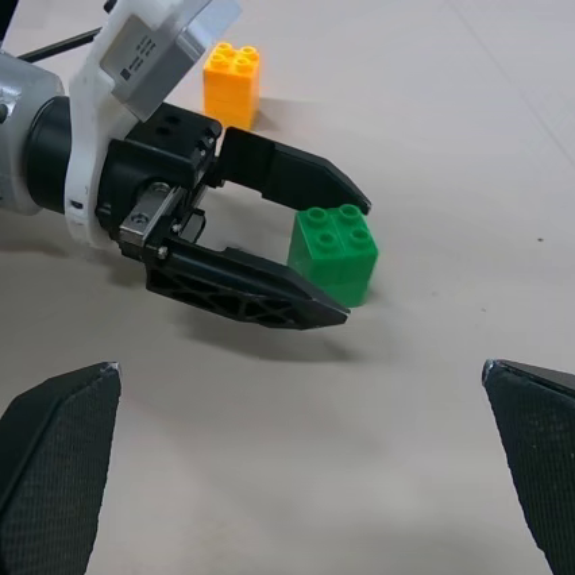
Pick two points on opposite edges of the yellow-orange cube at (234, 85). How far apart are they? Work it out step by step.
Physical size ≈ 3.4 cm
Edges: (201, 83), (259, 87)
Apparent size = √((259 - 201)² + (87 - 83)²) = 58 px
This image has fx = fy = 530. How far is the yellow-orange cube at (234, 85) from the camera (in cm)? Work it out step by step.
Depth = focal length × physical size / apparent size = 530 × 3.4 / 58 = 31.1 cm
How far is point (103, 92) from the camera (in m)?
0.179
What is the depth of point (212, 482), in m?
0.198
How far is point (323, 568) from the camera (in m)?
0.180
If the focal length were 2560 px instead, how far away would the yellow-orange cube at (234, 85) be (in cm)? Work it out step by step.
Depth = focal length × physical size / apparent size = 2560 × 3.4 / 58 = 150.1 cm
